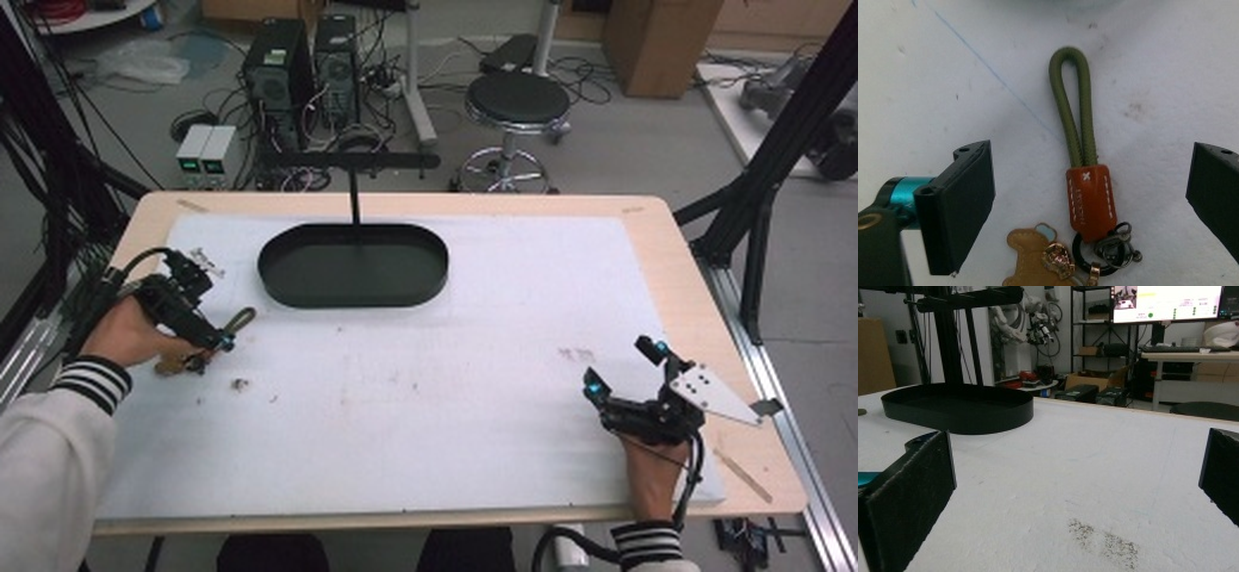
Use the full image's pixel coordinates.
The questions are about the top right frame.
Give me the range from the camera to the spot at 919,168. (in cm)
15.9
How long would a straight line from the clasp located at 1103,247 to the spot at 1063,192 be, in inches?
1.4
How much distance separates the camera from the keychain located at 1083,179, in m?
0.129
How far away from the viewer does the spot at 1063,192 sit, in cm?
14.4
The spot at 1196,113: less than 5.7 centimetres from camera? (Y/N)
N
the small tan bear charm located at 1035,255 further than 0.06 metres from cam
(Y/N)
Y
